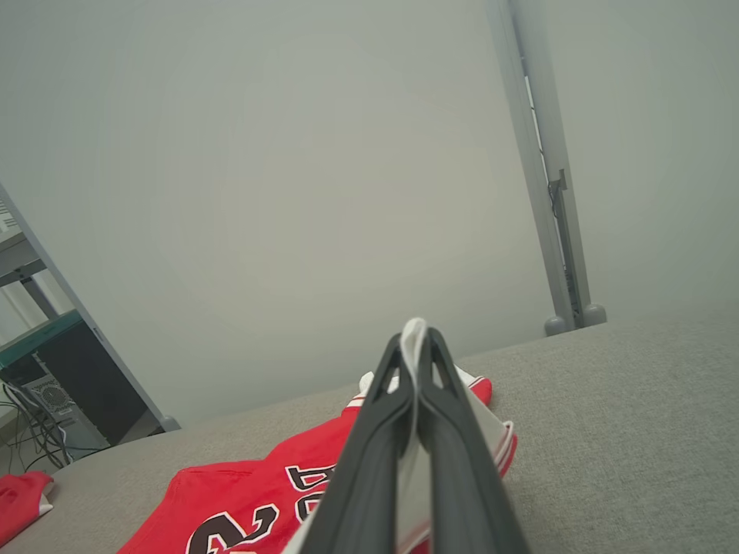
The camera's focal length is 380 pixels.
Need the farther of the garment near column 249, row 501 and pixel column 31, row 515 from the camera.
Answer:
pixel column 31, row 515
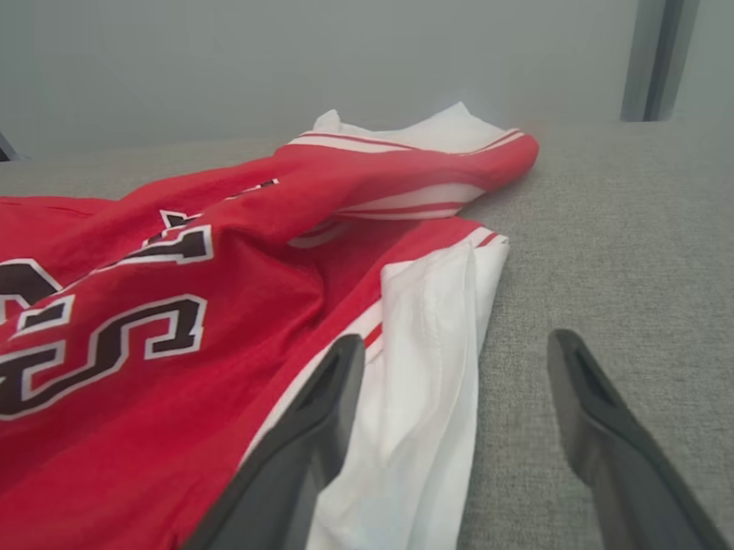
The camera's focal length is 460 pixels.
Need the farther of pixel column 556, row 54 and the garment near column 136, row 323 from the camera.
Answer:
pixel column 556, row 54
